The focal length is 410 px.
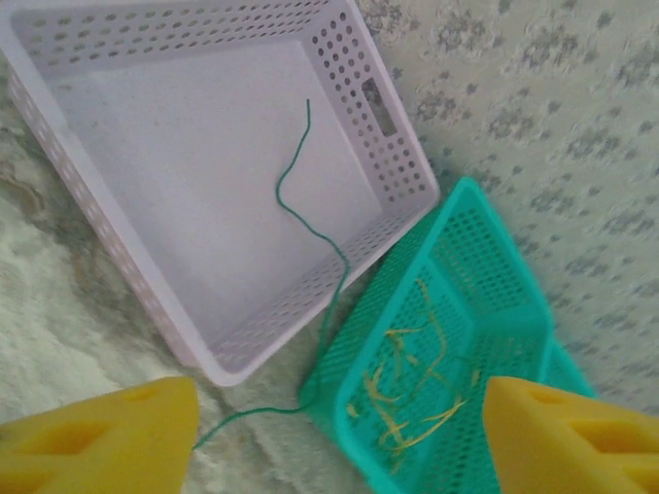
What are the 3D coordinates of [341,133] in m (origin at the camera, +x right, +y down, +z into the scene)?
(0.008, -0.141, 0.497)

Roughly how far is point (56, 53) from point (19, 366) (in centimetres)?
20.7

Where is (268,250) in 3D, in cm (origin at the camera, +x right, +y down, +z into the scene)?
(-6.4, 0.3, 39.2)

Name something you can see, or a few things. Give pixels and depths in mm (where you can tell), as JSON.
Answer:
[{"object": "purple basket", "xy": [98, 206]}, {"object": "teal basket", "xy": [484, 242], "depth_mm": 523}]

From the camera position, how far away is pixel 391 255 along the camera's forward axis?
0.483 metres

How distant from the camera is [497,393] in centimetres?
8.6

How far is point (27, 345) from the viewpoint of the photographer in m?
0.257

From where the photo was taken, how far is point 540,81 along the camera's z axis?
16.17 inches

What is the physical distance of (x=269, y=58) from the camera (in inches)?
17.32

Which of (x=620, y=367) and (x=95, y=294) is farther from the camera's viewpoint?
(x=620, y=367)

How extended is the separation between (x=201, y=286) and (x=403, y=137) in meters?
0.277

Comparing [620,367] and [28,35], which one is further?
[620,367]

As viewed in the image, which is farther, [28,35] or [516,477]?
[28,35]

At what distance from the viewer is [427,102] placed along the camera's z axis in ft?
1.574

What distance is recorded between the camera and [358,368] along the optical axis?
304 mm

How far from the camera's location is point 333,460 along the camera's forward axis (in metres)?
0.398

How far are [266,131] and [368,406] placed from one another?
0.312 metres

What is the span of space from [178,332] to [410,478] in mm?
349
